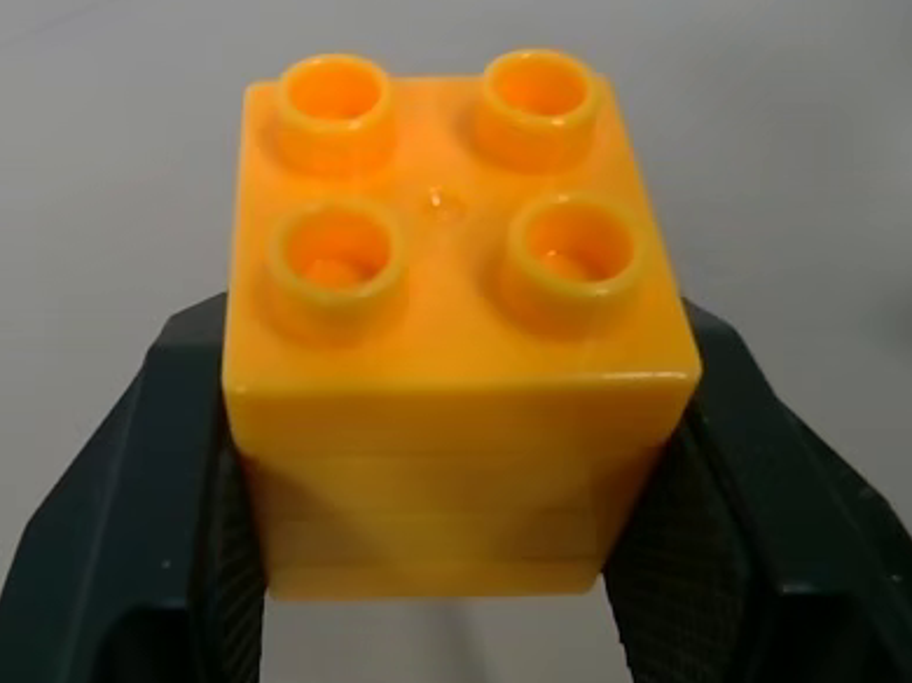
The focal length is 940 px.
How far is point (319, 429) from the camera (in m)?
0.067
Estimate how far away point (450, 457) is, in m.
0.070
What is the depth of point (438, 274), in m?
0.070
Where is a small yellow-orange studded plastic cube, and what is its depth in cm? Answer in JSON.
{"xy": [461, 354], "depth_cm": 6.6}
